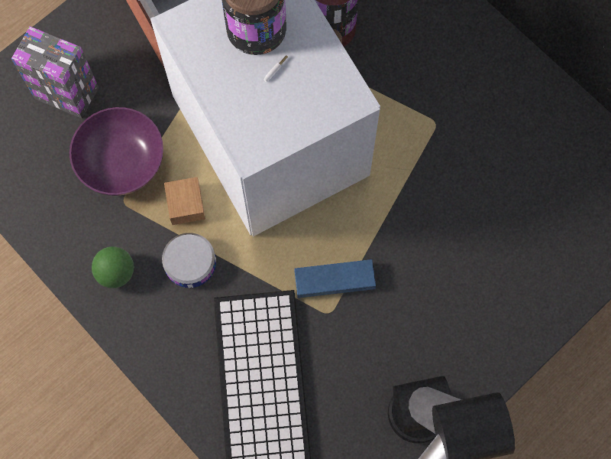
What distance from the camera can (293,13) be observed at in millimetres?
1593

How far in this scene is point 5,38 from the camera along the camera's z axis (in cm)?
264.5

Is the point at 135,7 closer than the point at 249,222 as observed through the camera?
No

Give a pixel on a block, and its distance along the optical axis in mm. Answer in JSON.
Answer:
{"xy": [334, 278], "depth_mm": 1731}

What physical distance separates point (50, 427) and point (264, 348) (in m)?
0.857

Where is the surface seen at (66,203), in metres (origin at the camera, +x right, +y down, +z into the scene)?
(-0.399, -0.044, 1.797)

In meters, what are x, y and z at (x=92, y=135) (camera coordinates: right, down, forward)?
(-0.357, -0.158, 1.811)

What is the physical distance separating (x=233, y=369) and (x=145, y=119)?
0.442 meters

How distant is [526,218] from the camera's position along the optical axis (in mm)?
1785

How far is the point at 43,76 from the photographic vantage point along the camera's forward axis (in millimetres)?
1717

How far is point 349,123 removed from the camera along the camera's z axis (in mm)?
1540

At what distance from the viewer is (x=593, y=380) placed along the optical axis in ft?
7.831

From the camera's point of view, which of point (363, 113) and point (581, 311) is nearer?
point (363, 113)

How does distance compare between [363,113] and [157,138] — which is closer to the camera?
[363,113]

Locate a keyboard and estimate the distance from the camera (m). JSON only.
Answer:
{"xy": [261, 376], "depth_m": 1.693}

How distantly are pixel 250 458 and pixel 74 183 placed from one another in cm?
54.6

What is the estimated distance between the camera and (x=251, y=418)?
167.4 centimetres

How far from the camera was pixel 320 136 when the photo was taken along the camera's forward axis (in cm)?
153.5

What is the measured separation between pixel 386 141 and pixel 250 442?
1.801 feet
